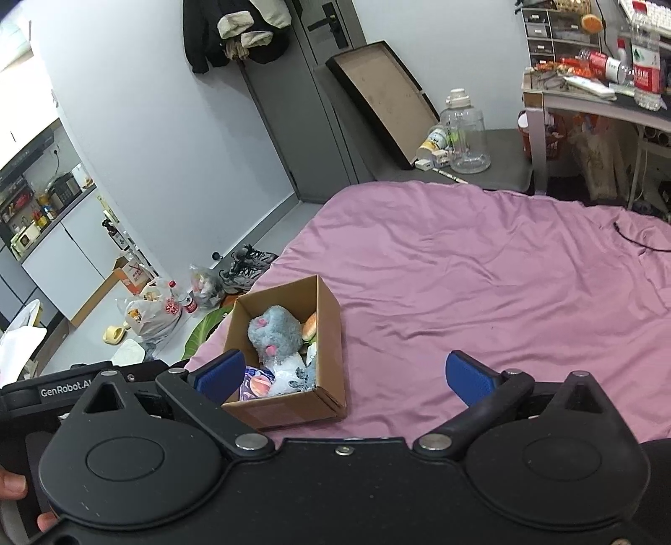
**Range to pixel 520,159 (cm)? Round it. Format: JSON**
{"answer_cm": 74}

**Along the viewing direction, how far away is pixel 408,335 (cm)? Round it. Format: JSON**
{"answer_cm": 44}

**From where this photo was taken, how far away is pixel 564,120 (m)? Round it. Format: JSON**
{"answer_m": 0.67}

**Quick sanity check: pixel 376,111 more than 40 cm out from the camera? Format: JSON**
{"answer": true}

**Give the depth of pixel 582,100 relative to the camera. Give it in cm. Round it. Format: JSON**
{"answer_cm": 38}

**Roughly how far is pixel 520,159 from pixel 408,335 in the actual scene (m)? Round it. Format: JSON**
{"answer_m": 0.65}

